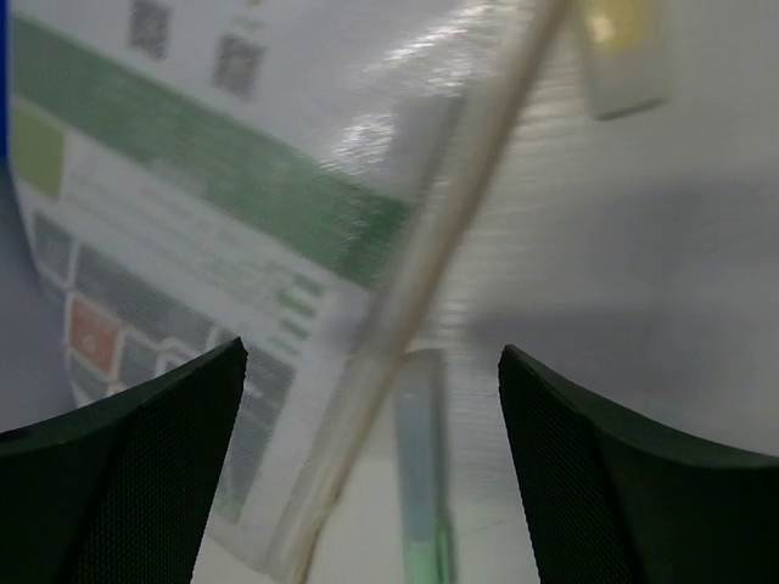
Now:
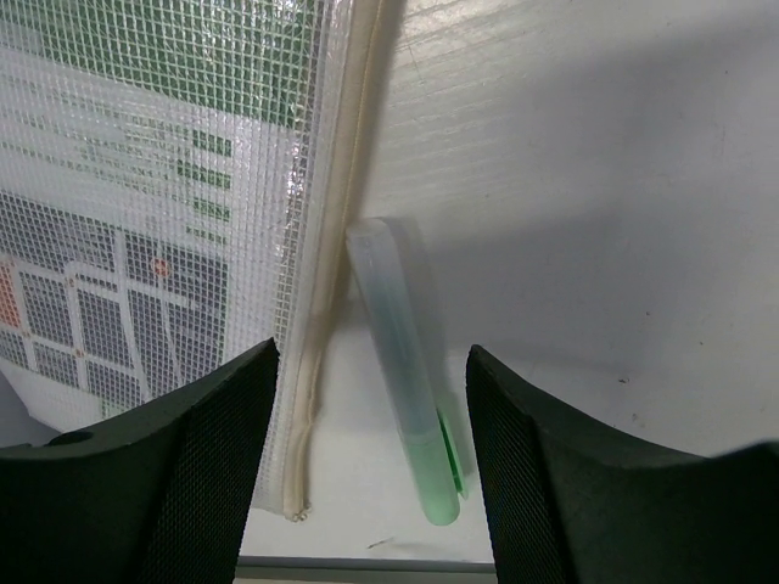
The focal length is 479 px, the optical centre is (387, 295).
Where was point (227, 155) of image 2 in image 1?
[318, 296]
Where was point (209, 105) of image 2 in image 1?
[315, 260]
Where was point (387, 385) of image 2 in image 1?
[402, 497]
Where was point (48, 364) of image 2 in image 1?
hidden
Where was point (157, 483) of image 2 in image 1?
on the gripper
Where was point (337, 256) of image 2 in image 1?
[384, 386]
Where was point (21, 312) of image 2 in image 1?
[115, 364]
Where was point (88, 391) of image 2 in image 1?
hidden
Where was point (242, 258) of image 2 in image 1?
[309, 370]
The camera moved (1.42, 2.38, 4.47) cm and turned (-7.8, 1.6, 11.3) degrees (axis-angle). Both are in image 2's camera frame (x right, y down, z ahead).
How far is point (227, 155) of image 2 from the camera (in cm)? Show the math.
Same point in image 1: (318, 296)
Lens distortion: small
With the camera's turn undone = (318, 296) rotated by (7.8, -1.6, -11.3) degrees = (299, 246)
Disparity in y = 246 - 155 = 91 px
Pixels from centre = 246 - 295 = -49 px
Depth = (focal length * move down - pixels from centre * move ahead) / disparity = (479 * 2.38 - (-49) * 4.47) / 91 = (1140.02 - (-219.03)) / 91 = 1359.05 / 91 = 14.9 cm
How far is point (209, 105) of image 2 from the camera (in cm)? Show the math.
Same point in image 1: (315, 260)
Lens distortion: small
With the camera's turn undone = (315, 260) rotated by (7.8, -1.6, -11.3) degrees = (288, 210)
Disparity in y = 210 - 105 = 105 px
Pixels from centre = 210 - 295 = -85 px
Depth = (focal length * move down - pixels from centre * move ahead) / disparity = (479 * 2.38 - (-85) * 4.47) / 105 = (1140.02 - (-379.95)) / 105 = 1519.97 / 105 = 14.5 cm
